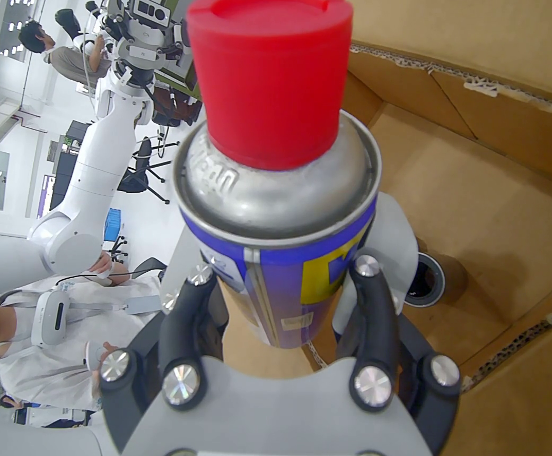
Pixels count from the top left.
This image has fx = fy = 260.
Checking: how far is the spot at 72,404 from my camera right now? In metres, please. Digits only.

0.74

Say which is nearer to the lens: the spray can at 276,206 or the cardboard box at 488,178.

spray can

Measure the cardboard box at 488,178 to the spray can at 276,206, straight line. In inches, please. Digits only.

11

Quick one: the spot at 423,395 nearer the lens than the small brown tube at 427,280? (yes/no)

Yes.

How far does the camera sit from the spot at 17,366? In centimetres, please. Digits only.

71

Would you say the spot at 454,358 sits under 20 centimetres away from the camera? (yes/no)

No.

